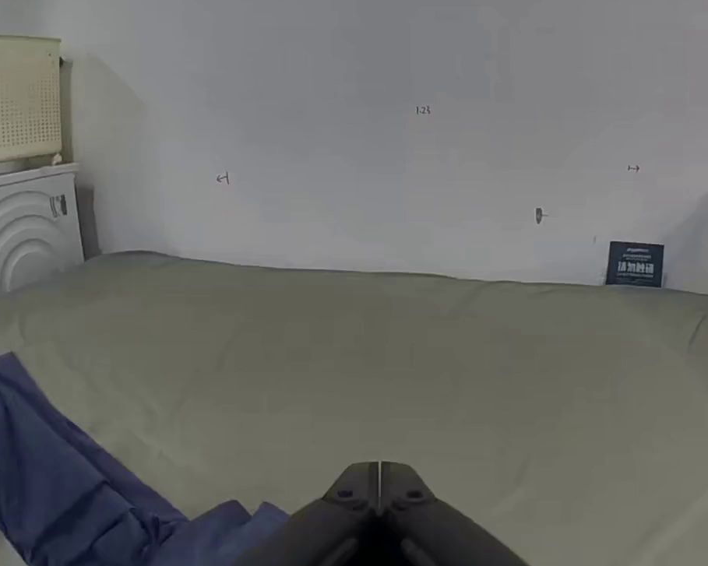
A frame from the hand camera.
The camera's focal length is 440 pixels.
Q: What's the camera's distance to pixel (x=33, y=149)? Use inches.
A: ~51.0 in.
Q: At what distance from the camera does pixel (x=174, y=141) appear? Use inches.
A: ~54.2 in.
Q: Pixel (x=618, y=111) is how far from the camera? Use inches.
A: ~40.0 in.
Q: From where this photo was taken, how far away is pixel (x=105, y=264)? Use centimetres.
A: ~134.9 cm.
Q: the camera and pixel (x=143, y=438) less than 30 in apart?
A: Yes.
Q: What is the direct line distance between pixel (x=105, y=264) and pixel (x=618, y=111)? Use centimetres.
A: ~165.1 cm.
